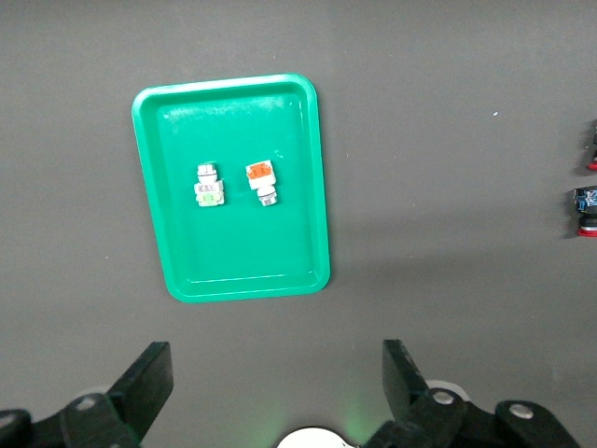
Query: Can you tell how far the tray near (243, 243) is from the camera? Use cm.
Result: 58.5 cm
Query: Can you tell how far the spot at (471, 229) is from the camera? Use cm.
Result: 58.0 cm
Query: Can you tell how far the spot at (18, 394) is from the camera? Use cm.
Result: 66.6 cm
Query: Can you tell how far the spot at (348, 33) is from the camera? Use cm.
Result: 50.6 cm
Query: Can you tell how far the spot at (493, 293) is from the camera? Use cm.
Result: 60.9 cm
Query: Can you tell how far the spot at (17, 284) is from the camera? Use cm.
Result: 60.7 cm
